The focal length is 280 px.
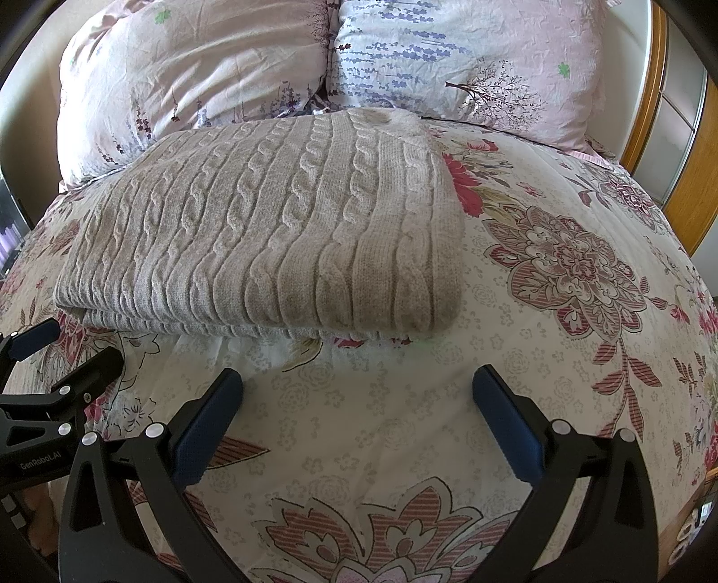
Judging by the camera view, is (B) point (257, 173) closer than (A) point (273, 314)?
No

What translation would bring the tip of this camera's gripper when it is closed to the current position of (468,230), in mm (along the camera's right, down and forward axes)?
(71, -77, 43)

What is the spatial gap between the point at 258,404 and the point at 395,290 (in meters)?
0.076

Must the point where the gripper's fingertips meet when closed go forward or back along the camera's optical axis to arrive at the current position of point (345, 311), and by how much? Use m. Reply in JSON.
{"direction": "back", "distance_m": 0.039}

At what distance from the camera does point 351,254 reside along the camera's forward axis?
0.306 feet

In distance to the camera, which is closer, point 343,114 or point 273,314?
point 273,314

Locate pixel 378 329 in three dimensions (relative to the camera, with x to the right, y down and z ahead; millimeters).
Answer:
(6, 13, 95)

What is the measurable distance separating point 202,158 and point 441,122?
0.294m

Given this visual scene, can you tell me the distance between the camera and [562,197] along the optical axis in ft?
0.694

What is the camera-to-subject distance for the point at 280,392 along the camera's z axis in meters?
0.111

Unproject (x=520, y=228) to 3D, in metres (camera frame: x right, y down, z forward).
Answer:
(0.120, -0.047, 0.178)

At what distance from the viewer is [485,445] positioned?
9.6 centimetres

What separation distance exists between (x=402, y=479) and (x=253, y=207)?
0.135 m

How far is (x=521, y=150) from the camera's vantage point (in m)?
0.270

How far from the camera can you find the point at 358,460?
0.095 metres

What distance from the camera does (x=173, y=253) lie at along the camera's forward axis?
4.25 inches

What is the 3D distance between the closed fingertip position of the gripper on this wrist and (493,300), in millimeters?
80

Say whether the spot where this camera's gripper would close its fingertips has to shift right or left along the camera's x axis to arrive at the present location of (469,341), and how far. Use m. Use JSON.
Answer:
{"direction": "right", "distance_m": 0.053}

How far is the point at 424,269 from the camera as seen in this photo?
0.087 metres

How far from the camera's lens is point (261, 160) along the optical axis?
0.138 metres

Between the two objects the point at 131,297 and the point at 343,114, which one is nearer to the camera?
the point at 131,297

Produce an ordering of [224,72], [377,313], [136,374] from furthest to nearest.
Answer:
1. [224,72]
2. [136,374]
3. [377,313]

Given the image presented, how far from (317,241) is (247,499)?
10.9cm

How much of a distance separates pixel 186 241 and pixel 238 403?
78 millimetres

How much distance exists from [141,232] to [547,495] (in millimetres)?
193

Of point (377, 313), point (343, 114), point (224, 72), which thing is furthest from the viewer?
point (224, 72)

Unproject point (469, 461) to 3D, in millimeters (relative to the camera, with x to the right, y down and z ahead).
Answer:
(45, 70, 92)
